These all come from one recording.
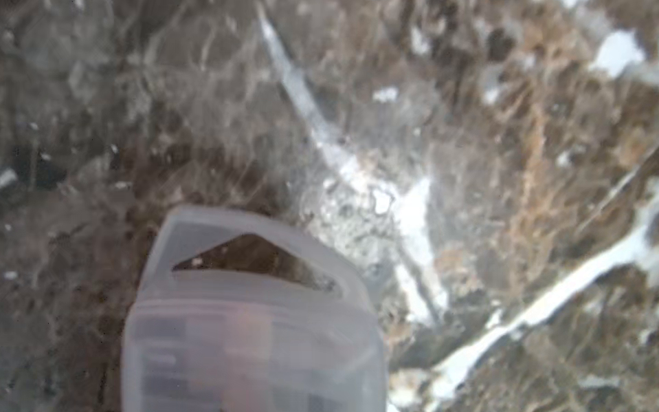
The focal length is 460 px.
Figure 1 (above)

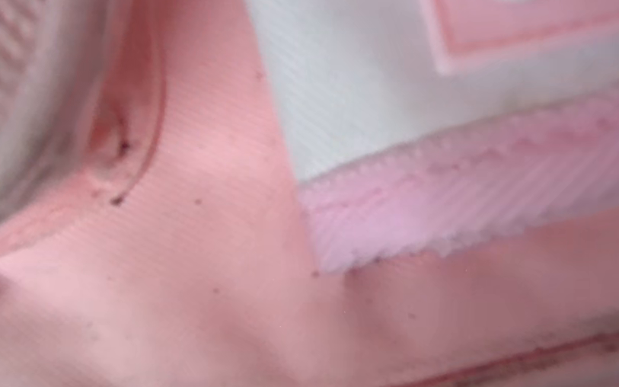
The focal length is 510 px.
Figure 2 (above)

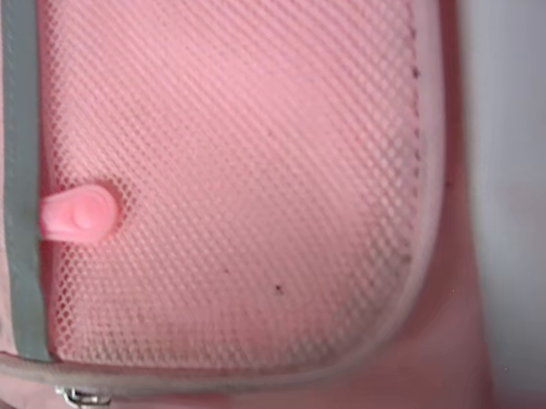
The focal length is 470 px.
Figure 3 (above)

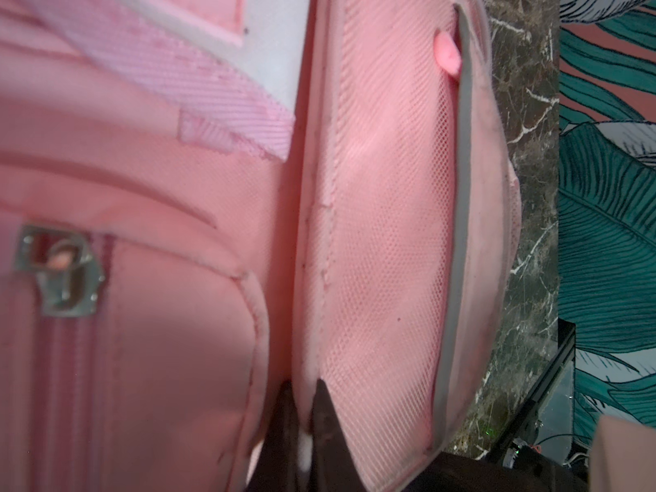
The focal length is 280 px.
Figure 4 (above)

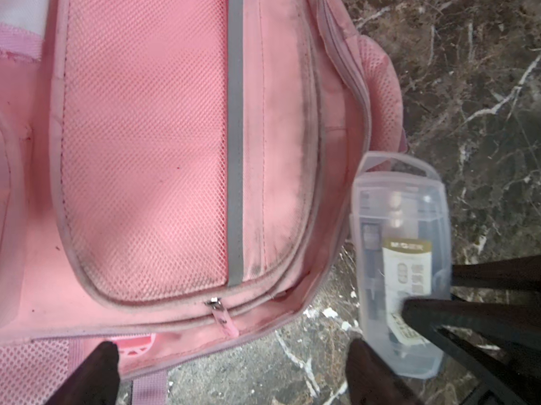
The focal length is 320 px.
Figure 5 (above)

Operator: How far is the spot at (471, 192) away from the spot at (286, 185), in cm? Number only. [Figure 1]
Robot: 3.9
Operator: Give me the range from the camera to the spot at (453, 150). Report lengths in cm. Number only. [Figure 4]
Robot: 13.0
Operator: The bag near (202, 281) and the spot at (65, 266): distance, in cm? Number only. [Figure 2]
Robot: 2.1
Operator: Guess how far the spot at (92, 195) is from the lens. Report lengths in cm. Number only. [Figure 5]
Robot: 14.7
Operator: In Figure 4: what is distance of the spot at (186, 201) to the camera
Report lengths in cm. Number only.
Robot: 6.3
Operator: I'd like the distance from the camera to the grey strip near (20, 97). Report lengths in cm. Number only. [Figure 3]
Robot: 11.3
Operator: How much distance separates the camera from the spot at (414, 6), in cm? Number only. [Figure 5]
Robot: 34.3
